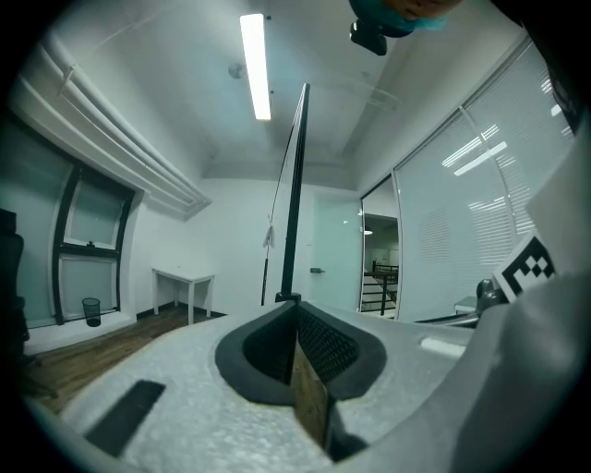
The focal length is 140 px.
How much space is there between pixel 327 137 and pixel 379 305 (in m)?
3.589

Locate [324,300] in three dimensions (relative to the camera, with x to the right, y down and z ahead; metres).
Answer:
(0.457, 1.074, 2.110)

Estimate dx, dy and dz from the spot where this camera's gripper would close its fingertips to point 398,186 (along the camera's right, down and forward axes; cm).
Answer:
(127.4, -66.1, 136.5)

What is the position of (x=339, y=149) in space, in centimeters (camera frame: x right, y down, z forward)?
(93.1, -184.9, 267.8)

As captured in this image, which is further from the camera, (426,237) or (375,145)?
(375,145)

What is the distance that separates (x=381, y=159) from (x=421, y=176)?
0.925 metres

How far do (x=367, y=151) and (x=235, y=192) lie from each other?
2.626m

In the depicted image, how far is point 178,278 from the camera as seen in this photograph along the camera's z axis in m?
1.548

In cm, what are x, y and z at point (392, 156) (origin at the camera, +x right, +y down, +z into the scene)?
(137.9, -111.5, 160.8)

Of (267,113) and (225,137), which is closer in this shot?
(267,113)

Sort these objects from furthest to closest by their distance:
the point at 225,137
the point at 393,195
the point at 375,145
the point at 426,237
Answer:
1. the point at 393,195
2. the point at 225,137
3. the point at 375,145
4. the point at 426,237

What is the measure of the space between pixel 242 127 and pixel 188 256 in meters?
2.596

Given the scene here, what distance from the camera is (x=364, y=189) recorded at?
2351 millimetres

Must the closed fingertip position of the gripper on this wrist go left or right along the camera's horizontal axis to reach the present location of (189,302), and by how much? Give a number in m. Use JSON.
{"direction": "left", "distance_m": 1.454}

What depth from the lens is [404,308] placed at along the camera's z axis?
46.75 inches

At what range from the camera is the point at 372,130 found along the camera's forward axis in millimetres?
2031

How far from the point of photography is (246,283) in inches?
84.65

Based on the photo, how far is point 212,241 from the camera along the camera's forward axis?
7.395 feet

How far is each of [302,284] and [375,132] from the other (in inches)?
115.05

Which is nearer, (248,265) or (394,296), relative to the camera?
(248,265)

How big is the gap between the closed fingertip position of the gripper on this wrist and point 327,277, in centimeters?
221.9

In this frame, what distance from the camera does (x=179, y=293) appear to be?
206.5 centimetres

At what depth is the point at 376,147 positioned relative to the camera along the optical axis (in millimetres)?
1974

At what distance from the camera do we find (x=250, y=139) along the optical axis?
246.0 centimetres

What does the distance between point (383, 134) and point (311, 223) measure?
6.301 feet

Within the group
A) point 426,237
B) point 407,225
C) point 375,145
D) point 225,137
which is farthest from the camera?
point 225,137

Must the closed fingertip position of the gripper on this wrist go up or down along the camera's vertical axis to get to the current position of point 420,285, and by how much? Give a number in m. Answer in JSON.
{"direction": "down", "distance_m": 0.454}
